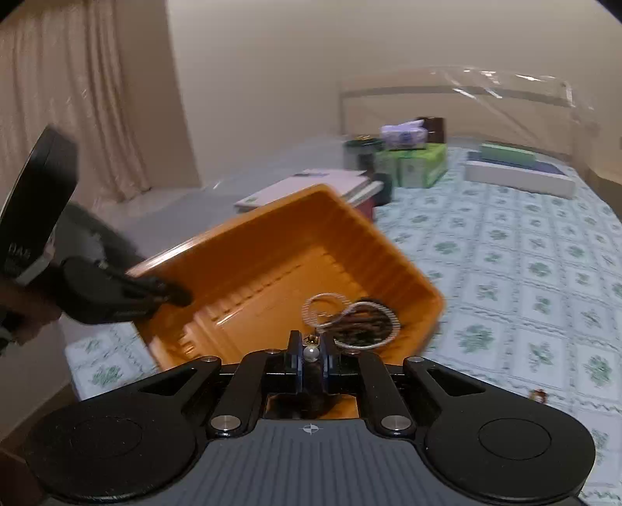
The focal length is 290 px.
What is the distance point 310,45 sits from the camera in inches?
60.02

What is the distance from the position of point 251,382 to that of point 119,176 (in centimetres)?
194.6

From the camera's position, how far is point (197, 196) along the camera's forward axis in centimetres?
108.3

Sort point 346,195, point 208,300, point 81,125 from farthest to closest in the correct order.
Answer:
1. point 81,125
2. point 346,195
3. point 208,300

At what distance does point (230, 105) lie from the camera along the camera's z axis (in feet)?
4.043

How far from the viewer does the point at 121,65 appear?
119.2 cm

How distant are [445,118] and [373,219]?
143.9 centimetres

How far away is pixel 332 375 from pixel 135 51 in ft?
6.089

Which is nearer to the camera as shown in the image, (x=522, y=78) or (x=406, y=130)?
(x=406, y=130)

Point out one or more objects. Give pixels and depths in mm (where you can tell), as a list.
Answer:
- orange tray (271, 218): 315 mm
- pearl string (330, 308)

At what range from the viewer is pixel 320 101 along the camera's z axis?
5.717 feet

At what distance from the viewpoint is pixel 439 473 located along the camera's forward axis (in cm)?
4.0

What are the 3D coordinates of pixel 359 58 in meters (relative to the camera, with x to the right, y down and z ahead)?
(0.355, -1.512, 1.686)

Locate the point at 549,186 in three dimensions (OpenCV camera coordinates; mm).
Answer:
(702, -239, 612)

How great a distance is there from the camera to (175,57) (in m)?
0.937

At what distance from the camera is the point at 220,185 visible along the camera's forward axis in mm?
1164

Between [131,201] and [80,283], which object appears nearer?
[80,283]

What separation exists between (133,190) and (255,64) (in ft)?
3.521
